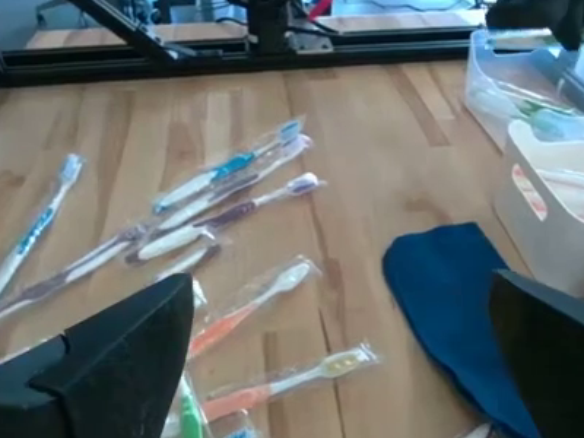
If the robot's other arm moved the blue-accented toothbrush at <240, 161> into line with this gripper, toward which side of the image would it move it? right
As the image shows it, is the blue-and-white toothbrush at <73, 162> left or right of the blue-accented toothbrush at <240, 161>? left
